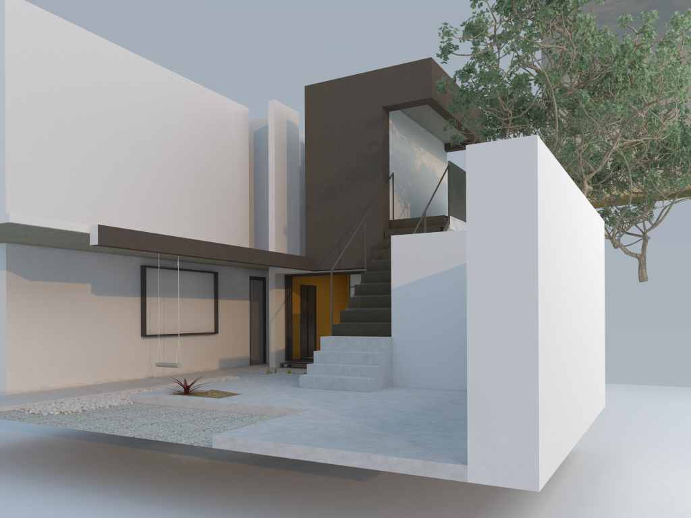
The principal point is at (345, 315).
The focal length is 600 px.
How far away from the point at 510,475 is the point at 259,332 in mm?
10302

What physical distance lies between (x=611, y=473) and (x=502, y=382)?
360 cm

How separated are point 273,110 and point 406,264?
608 cm

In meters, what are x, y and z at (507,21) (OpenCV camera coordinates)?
(2.06, -3.74, 7.57)

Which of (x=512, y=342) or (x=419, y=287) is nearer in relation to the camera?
(x=512, y=342)

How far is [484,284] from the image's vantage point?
4103 mm

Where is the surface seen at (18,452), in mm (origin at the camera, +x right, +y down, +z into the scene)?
(-4385, 1837, 7990)

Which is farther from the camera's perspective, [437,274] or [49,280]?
[49,280]

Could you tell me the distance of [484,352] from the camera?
410 centimetres

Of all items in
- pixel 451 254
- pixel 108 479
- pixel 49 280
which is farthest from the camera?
pixel 49 280

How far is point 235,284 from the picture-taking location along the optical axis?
42.6 ft

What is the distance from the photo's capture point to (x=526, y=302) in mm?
3968

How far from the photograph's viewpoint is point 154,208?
1098cm

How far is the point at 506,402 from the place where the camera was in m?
4.03

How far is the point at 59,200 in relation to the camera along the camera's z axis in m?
9.29

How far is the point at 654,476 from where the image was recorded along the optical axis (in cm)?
664

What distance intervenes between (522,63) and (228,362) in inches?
316

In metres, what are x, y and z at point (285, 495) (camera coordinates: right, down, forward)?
(-0.60, 1.82, 6.01)

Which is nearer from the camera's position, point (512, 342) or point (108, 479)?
point (512, 342)

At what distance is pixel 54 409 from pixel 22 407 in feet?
1.99

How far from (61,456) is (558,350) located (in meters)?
6.39

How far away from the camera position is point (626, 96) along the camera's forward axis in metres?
8.30

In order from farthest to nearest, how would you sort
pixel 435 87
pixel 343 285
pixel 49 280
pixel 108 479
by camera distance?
1. pixel 343 285
2. pixel 435 87
3. pixel 49 280
4. pixel 108 479
